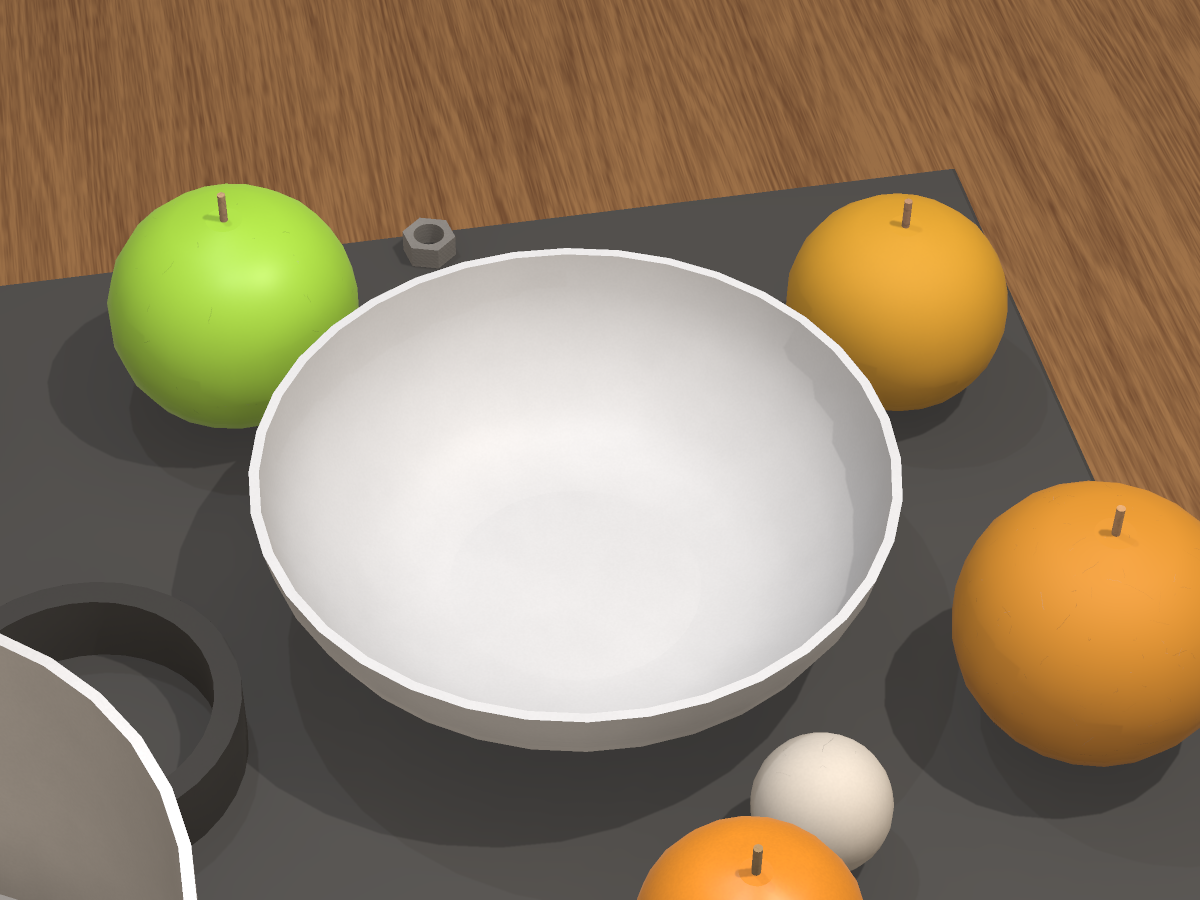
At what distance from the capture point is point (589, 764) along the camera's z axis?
78.9cm

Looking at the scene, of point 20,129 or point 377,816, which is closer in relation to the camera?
point 377,816

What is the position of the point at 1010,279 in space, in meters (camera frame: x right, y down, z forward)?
(0.300, -0.125, 1.983)

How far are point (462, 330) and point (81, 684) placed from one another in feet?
0.784

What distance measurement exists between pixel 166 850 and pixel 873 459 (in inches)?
10.31

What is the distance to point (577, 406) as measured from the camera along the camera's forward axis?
0.872 metres

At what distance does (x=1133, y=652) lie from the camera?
0.739 metres

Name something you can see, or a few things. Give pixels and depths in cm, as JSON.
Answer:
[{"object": "nut", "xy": [426, 235], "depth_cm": 94.5}]

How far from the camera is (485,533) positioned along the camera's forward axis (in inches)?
33.32

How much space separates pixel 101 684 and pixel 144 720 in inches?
0.77

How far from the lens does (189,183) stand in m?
2.048

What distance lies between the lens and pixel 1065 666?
2.436 ft

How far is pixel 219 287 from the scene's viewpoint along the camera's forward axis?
32.71 inches

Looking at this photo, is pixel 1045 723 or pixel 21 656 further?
pixel 1045 723

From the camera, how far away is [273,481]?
0.806 meters

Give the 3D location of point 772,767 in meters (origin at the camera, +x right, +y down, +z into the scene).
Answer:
(0.047, 0.087, 0.747)

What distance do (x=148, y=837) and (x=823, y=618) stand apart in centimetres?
22.1

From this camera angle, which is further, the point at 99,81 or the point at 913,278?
the point at 99,81
